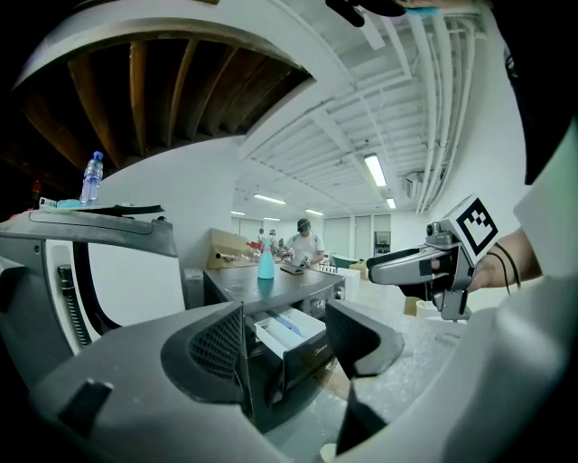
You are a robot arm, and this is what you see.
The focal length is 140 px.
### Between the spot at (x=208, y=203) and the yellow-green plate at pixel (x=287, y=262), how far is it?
I don't see the yellow-green plate anywhere in the frame.

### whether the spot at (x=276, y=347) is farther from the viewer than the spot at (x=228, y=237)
no

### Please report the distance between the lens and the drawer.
Roughly 0.31 metres.

